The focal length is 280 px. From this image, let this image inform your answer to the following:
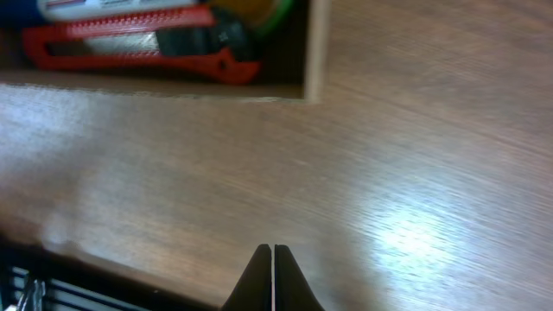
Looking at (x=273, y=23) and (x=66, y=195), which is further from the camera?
(x=66, y=195)

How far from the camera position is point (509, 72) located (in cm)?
18.1

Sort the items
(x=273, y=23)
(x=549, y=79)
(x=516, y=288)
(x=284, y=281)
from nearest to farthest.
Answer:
(x=284, y=281), (x=273, y=23), (x=549, y=79), (x=516, y=288)

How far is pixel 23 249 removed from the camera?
0.958 ft

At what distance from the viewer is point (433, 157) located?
0.21 m

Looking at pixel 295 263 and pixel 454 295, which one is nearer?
pixel 295 263

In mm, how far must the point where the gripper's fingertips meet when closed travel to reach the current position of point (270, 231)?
155

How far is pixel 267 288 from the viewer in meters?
0.07

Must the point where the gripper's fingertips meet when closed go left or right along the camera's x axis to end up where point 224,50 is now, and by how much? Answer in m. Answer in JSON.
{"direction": "left", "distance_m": 0.025}

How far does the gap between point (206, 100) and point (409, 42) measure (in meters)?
0.15

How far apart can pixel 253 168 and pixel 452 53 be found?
16.0 cm

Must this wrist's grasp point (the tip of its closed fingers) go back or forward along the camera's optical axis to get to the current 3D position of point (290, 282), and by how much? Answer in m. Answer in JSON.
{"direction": "back", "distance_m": 0.028}

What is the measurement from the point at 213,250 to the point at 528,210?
0.26 m

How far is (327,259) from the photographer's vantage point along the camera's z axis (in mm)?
249

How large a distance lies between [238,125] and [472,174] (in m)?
0.18

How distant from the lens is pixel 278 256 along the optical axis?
8.1cm

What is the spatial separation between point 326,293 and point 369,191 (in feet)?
0.37

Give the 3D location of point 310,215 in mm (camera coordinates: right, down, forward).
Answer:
(31, 51, 236)

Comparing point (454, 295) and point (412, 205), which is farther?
point (454, 295)

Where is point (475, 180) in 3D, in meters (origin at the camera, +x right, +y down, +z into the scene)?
(0.151, 0.020, 0.209)

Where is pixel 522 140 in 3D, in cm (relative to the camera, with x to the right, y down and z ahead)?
(17.4, -1.0, 19.5)

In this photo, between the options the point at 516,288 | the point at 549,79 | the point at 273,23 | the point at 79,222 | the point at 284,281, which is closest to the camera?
the point at 284,281

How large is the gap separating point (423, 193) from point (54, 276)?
357 millimetres

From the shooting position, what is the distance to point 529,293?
0.24 m

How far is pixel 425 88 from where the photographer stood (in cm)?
19.1

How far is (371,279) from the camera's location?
0.25 m

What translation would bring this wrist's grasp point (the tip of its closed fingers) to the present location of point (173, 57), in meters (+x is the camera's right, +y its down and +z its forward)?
(-0.053, -0.086, 0.052)
